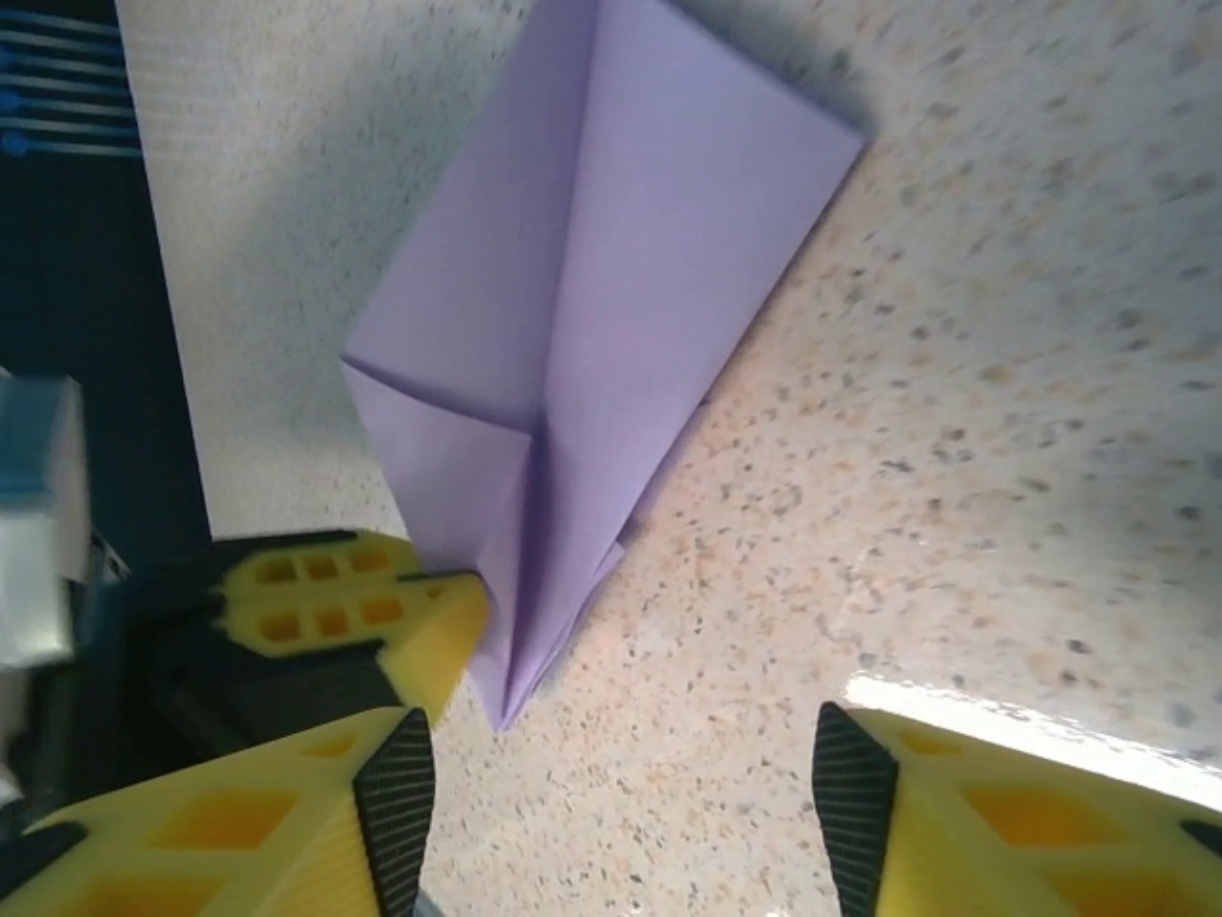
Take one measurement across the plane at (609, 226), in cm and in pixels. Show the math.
True size ≈ 13.3 cm
Edge pixels: (418, 548), (719, 41)
Size in the image = √((719 - 418)² + (548 - 41)²) = 590 px
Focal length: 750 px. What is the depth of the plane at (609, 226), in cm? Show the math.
Distance = focal length · true size / size in the image = 750 · 13.3 / 590 = 16.9 cm
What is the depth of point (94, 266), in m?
0.680
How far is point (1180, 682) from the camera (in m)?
0.100
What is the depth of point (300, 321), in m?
0.381
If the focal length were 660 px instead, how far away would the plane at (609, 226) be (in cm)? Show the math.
Distance = focal length · true size / size in the image = 660 · 13.3 / 590 = 14.9 cm
